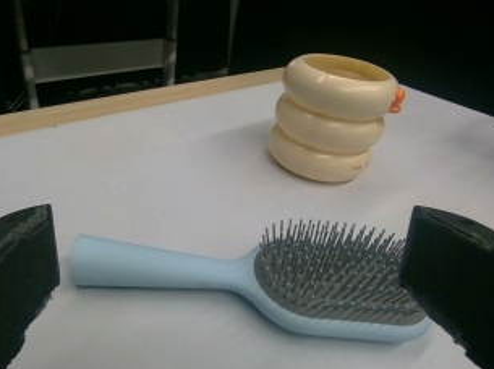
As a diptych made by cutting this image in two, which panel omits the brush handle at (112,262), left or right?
right
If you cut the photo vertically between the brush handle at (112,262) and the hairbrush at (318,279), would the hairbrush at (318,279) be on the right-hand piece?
yes
